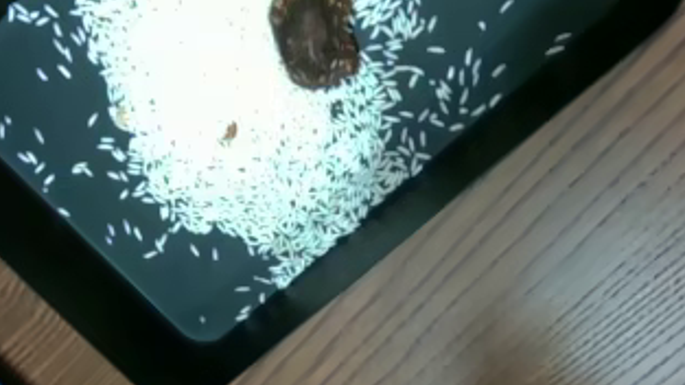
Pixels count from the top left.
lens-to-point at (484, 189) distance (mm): 310
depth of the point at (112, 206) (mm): 324
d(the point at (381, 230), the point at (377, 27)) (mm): 83
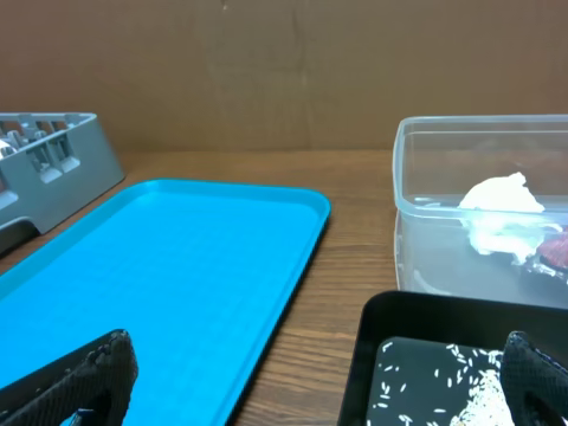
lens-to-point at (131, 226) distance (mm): 496
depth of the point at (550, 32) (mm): 459
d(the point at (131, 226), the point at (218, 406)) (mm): 290
